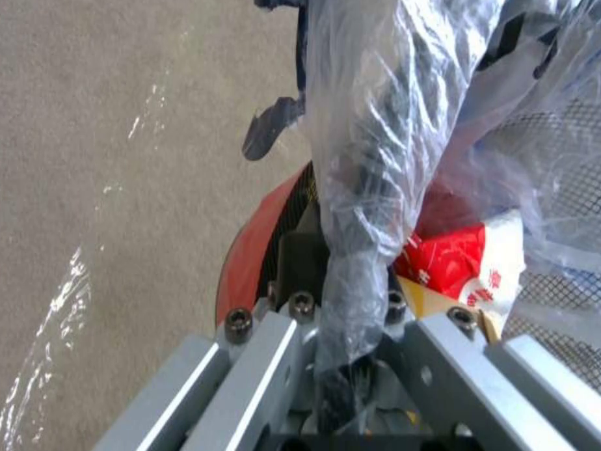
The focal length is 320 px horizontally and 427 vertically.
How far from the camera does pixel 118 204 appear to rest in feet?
1.456

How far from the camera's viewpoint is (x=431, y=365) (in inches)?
3.06

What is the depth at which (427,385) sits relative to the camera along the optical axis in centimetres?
8.0

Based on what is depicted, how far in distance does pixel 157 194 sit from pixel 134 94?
0.409 feet

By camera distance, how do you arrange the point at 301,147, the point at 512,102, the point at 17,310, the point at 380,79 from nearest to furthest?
the point at 380,79
the point at 512,102
the point at 17,310
the point at 301,147

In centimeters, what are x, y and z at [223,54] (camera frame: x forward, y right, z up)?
(62.4, -15.2, 25.4)

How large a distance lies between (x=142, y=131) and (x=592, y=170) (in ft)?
1.702

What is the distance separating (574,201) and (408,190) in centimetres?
14.1

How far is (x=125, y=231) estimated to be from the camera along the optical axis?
0.443 metres

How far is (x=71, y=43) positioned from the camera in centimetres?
44.7

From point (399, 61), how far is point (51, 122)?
0.487 m

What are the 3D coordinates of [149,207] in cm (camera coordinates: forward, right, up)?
(47.2, -22.7, 2.1)

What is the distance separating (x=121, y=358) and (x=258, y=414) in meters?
0.422

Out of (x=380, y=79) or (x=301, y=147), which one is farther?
(x=301, y=147)

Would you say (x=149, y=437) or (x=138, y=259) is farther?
(x=138, y=259)

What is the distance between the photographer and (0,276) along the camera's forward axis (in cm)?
35.0

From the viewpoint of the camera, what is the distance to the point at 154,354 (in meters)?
0.435

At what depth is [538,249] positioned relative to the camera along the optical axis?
7.26 inches

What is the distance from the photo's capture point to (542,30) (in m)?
0.128

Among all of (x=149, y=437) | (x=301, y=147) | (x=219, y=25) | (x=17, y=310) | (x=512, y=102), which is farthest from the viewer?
(x=301, y=147)

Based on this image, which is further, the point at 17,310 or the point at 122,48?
the point at 122,48

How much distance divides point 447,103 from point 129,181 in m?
0.472

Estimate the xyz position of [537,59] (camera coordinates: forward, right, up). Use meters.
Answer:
(0.137, 0.103, 0.054)
